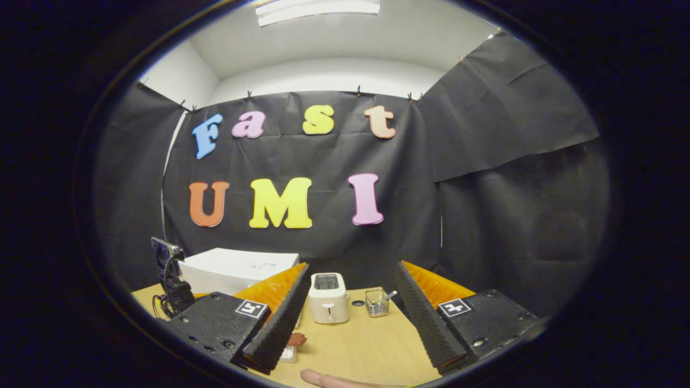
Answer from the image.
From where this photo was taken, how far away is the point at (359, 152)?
99.9cm
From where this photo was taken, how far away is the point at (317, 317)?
46.2cm
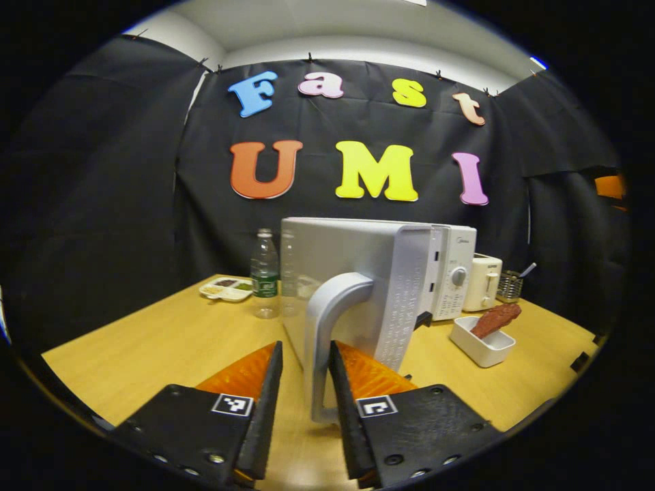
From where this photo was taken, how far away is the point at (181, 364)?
22.1cm
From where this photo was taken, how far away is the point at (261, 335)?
36.2cm
